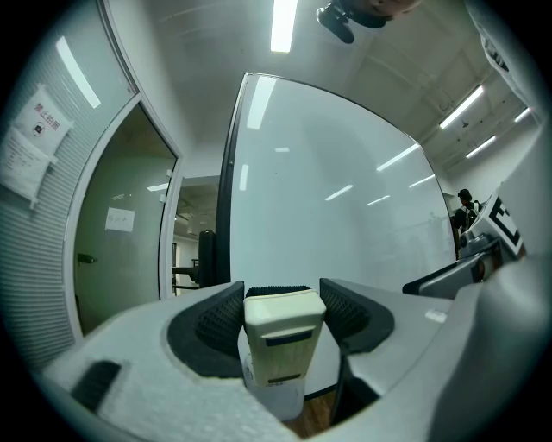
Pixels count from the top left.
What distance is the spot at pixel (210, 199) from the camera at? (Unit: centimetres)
328.4 cm

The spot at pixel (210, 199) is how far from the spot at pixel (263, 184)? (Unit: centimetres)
361.6 cm

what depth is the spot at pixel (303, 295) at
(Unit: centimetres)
7.2 cm

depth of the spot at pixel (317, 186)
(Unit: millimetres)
228 mm

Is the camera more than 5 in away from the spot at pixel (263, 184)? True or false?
true

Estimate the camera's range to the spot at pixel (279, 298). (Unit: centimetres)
6.9 cm

